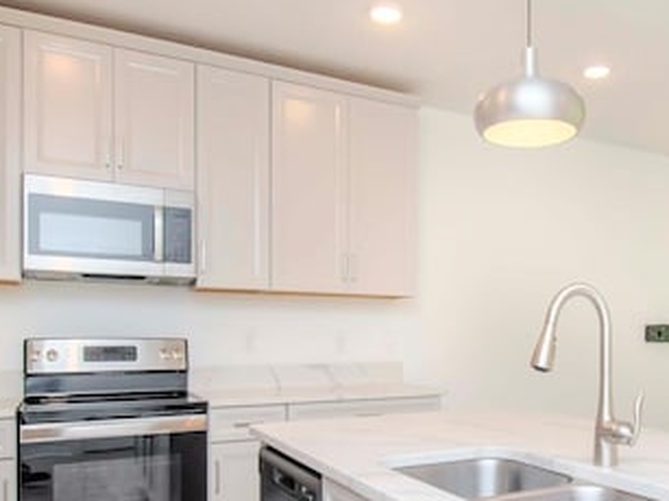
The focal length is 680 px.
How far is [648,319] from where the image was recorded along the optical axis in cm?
462

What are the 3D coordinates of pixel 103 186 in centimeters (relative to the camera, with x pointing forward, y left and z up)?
(310, 93, 24)

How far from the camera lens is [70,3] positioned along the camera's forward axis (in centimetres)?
310

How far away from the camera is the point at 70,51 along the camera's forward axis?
10.3ft

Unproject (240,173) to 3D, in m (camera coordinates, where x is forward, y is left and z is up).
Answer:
(3.36, 0.41, 0.34)

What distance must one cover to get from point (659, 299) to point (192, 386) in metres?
3.33

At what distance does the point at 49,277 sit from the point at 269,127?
46.2 inches

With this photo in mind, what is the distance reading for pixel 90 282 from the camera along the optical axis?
3.31m

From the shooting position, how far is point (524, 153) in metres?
4.34

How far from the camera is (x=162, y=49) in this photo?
10.7ft

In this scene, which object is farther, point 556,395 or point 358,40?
point 556,395

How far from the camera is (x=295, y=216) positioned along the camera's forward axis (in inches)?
135

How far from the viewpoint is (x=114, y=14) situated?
10.4ft

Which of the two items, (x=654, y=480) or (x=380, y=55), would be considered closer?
(x=654, y=480)

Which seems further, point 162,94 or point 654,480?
point 162,94

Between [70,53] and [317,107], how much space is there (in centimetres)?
106

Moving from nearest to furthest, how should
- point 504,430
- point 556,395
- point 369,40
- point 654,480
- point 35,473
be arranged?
point 654,480, point 504,430, point 35,473, point 369,40, point 556,395

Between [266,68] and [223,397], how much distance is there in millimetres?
1549

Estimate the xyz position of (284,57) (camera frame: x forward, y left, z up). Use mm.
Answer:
(3491, 206, 898)

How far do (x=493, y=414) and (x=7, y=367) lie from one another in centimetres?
216

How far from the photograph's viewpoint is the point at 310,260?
11.3ft

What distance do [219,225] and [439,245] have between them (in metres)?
1.39

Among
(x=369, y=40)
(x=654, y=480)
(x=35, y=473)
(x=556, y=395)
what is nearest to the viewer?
(x=654, y=480)
